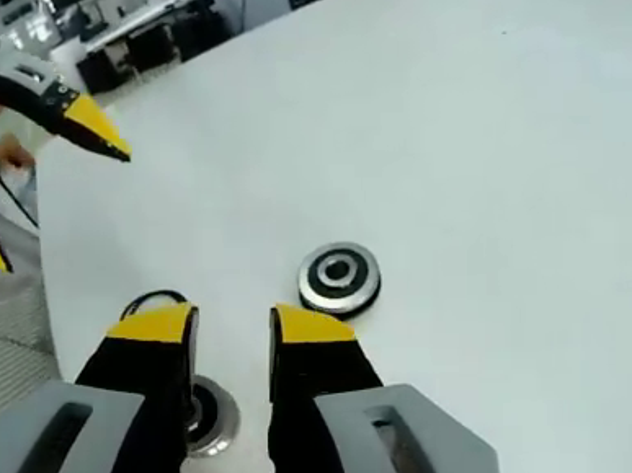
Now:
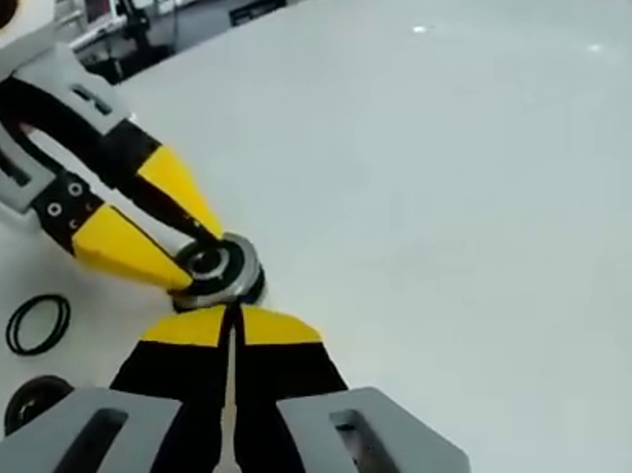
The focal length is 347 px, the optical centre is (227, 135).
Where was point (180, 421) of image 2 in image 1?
on the gripper
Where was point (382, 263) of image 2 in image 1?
[473, 269]
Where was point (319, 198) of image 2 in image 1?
[419, 205]
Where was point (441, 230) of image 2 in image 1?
[518, 244]
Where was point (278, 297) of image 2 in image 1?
[391, 296]
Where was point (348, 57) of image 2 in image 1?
[426, 55]
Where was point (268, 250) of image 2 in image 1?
[379, 253]
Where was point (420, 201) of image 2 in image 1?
[502, 215]
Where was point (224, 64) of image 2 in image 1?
[301, 49]
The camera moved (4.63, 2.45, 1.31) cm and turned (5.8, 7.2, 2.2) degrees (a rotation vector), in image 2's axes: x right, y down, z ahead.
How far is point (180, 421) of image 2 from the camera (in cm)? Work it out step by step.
Match in image 1: it moves with the camera, so can't triangulate
Depth by eye: about 4.8 cm
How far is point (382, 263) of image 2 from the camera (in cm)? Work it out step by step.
Match in image 1: (473, 269)
Lens distortion: too large to triangulate
Depth by eye: about 13.2 cm
